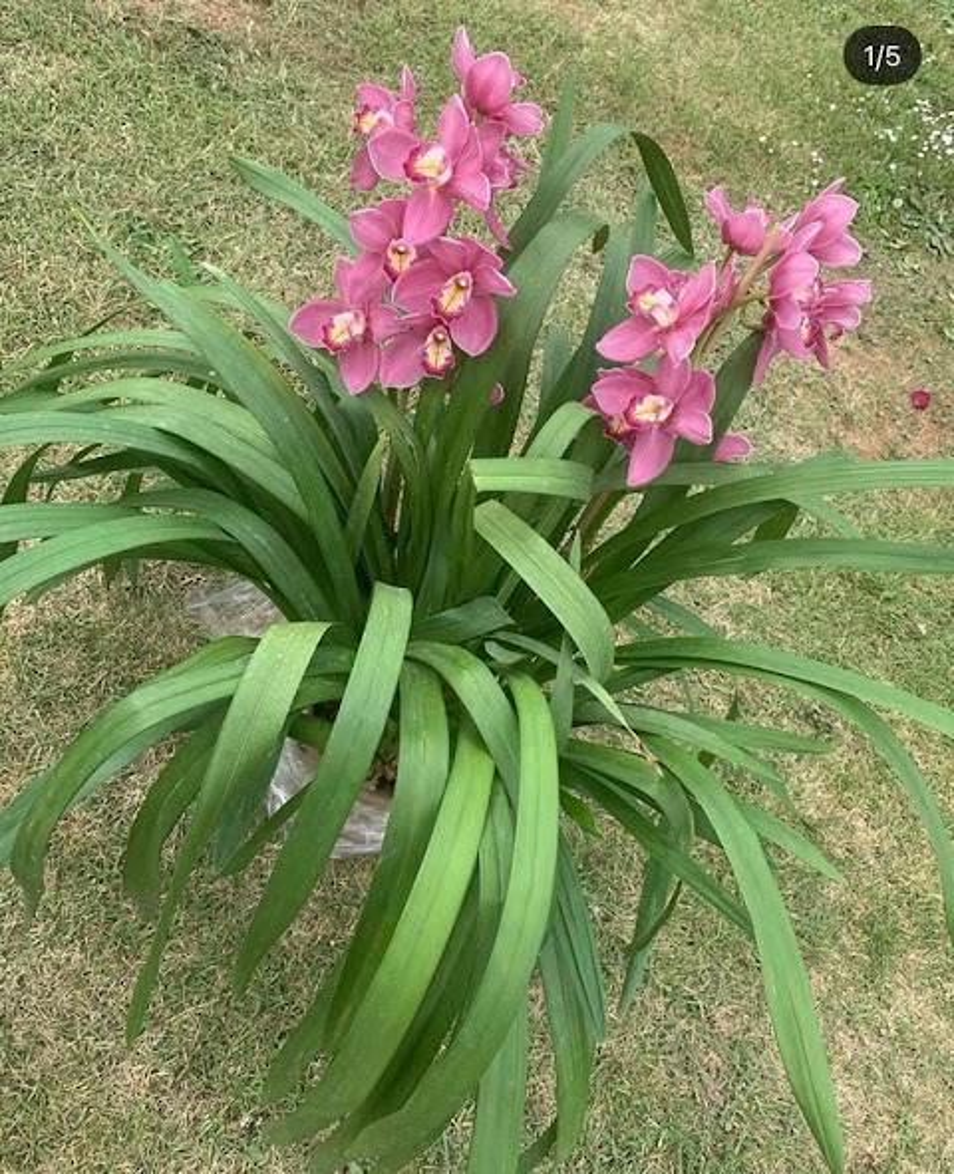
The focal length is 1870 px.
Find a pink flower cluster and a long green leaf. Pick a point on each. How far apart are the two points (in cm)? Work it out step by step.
Pink flower cluster: at (410, 231), depth ≈ 113.5 cm
Long green leaf: at (505, 946), depth ≈ 109.1 cm
Gap across the image ≈ 43.0 cm
Depth gap = 113.5 − 109.1 = 4.4 cm
Total distance = √(gap across the image² + depth gap²) = √(43.0² + 4.4²) = 43.2 cm
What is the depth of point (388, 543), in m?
1.389
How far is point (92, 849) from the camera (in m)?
1.536
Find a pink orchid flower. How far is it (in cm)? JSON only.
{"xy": [434, 171], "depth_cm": 112.9}
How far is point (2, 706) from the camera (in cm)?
158.1
